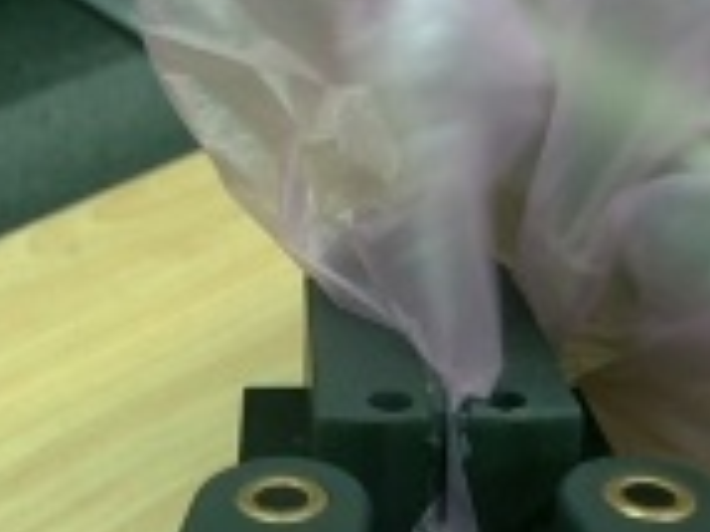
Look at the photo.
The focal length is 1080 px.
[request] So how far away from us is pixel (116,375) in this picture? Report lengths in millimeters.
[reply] 336 millimeters
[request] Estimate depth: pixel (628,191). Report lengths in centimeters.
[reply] 10.9 centimeters
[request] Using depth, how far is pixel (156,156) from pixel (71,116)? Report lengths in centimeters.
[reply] 18.9 centimeters
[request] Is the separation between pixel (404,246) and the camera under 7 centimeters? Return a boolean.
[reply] false
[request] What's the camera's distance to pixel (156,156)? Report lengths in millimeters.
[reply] 1619 millimeters
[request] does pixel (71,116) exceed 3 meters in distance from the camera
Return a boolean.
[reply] false
